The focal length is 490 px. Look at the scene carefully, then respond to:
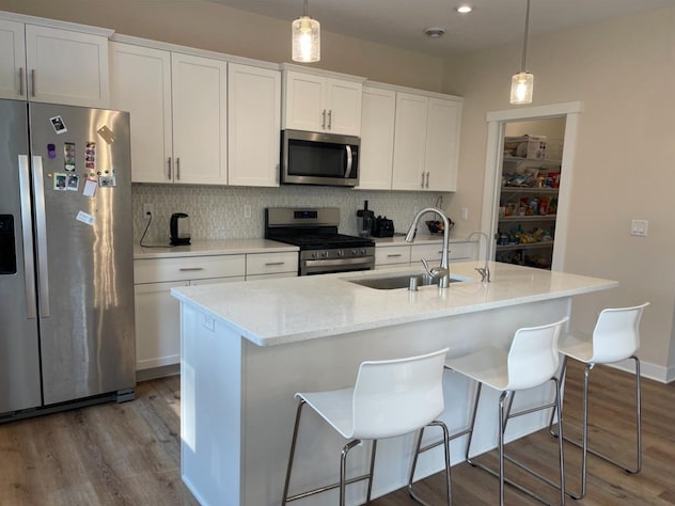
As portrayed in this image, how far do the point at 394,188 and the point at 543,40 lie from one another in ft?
5.75

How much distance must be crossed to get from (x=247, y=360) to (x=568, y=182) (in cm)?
338

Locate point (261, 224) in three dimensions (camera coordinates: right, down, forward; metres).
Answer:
(-0.65, -0.24, 4.18)

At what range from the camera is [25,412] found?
2688 millimetres

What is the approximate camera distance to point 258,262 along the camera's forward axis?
3546mm

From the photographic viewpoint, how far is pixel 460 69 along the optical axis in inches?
194

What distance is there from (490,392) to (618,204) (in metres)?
2.15

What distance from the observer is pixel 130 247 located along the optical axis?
285 centimetres

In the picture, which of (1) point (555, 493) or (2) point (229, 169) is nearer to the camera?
(1) point (555, 493)

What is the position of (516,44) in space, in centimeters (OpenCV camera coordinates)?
(158, -184, 435)

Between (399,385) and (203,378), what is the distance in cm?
84

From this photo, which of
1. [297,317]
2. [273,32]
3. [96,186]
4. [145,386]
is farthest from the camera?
[273,32]

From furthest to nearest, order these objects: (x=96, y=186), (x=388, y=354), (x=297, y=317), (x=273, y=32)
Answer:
(x=273, y=32), (x=96, y=186), (x=388, y=354), (x=297, y=317)

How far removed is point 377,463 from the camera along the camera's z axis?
210 cm

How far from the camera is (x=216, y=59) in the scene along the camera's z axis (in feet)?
11.4

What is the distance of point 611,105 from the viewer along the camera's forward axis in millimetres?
3761

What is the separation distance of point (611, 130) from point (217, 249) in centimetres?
308

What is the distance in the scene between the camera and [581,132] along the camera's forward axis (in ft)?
13.0

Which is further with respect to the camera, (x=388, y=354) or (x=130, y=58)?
(x=130, y=58)

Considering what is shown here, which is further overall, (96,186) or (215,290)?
(96,186)

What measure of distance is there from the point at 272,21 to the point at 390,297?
296cm

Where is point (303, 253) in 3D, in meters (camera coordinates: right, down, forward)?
(-0.25, 0.00, 3.70)

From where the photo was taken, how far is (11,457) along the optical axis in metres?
2.32
